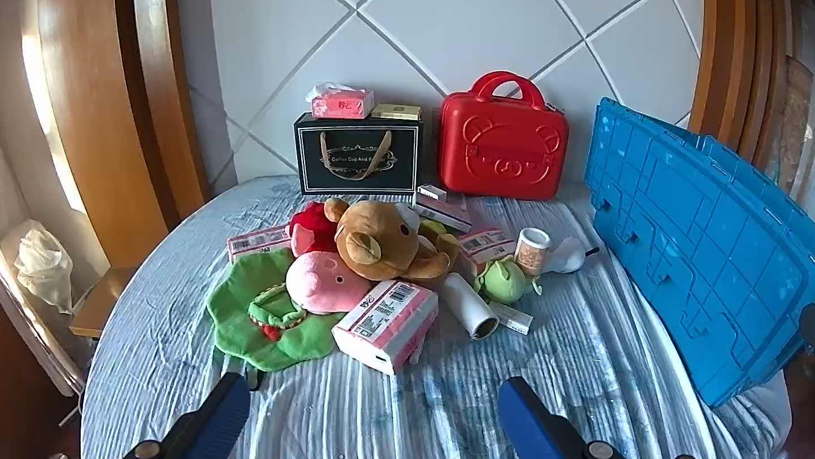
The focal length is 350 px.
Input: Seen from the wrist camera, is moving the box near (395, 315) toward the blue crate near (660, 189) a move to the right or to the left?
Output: right
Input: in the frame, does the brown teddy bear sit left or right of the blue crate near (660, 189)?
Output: left
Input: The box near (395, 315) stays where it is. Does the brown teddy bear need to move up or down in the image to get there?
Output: down
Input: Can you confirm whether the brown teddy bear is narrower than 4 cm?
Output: nope
